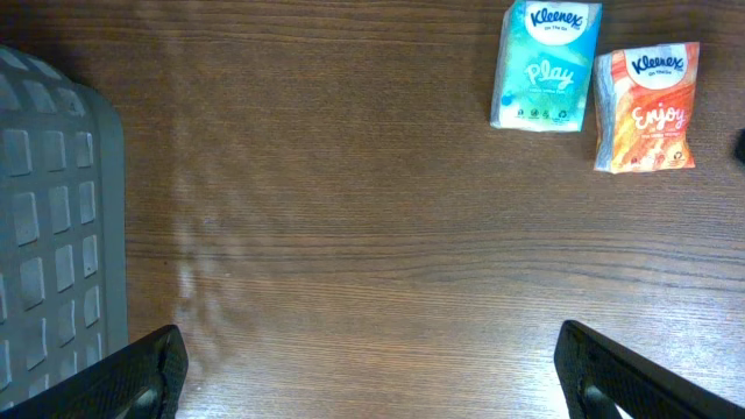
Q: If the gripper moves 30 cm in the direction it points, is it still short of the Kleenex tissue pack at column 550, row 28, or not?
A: No
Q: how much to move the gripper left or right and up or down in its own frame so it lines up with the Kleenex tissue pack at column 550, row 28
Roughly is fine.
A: In the gripper frame, pointing the fingers straight at the Kleenex tissue pack at column 550, row 28 calls for a shift of 11 cm to the right and 7 cm up.
